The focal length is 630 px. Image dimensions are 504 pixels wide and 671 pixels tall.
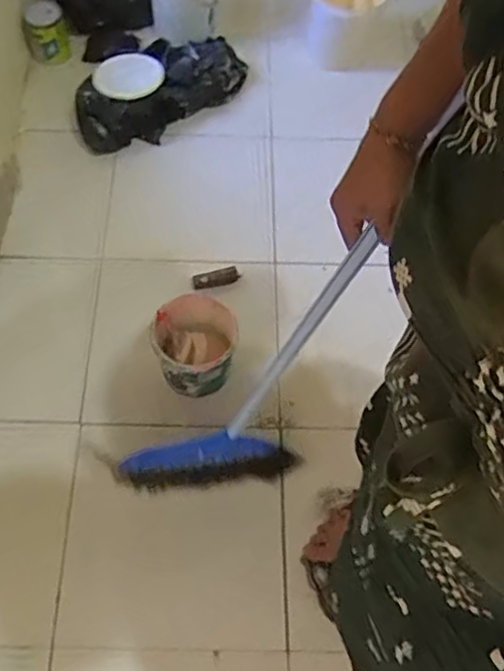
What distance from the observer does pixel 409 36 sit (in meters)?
1.685

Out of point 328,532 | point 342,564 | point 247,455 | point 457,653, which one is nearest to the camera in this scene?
point 457,653

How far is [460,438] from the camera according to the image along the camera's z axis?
310mm

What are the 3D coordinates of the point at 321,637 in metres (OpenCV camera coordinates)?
(0.119, 0.519, 1.104)

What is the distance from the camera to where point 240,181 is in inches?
58.41

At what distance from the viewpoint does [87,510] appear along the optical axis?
114.8 centimetres

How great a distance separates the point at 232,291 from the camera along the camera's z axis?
1307 mm

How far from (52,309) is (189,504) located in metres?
0.470

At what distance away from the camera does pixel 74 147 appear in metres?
1.460

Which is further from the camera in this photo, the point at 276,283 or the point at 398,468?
the point at 276,283

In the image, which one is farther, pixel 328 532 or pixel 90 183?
pixel 90 183

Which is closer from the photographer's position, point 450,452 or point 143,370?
point 450,452

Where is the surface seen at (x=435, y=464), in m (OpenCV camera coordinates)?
(0.087, 0.062, 0.309)

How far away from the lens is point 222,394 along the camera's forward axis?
4.018 feet

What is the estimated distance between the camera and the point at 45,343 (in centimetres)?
125.9

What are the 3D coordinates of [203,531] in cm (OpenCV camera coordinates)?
(-9.0, 36.3, 117.3)

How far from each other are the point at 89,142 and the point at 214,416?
689 millimetres

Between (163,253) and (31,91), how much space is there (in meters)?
0.592

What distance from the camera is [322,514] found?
1099 millimetres

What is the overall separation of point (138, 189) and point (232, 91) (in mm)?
358

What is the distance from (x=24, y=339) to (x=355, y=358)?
2.120 feet

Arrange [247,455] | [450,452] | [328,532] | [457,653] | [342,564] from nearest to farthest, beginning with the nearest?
1. [450,452]
2. [457,653]
3. [342,564]
4. [328,532]
5. [247,455]

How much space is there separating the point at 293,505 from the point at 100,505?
0.351 meters
